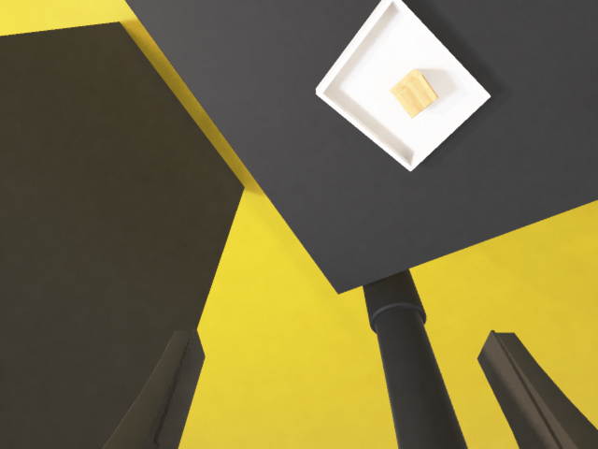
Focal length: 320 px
* **the surface at 384,97 z distance from camera (m):** 0.329
* **the surface at 252,79-to-surface at 493,420 depth gap (m):** 1.802
* **the block at 414,93 depth (m):** 0.298
* **camera range to the tray at 387,67 (m):** 0.313
